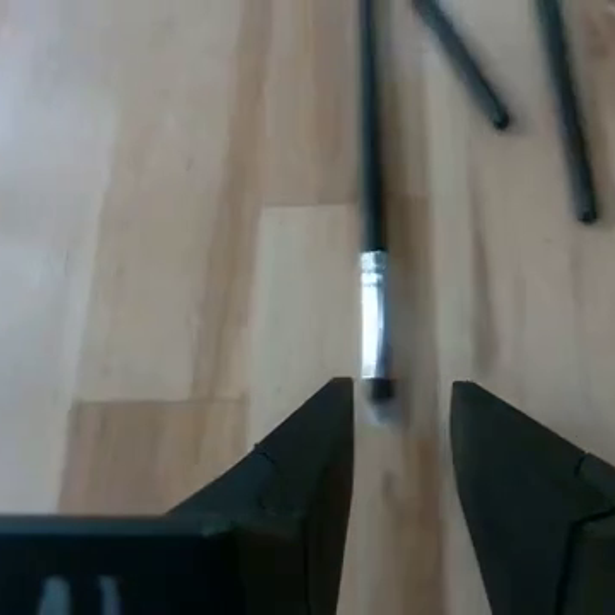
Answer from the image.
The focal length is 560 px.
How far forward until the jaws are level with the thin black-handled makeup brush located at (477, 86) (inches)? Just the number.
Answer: 2.4
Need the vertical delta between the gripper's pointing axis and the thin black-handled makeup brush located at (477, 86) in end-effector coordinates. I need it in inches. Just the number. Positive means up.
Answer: 2.4
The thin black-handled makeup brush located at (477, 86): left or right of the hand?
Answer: right
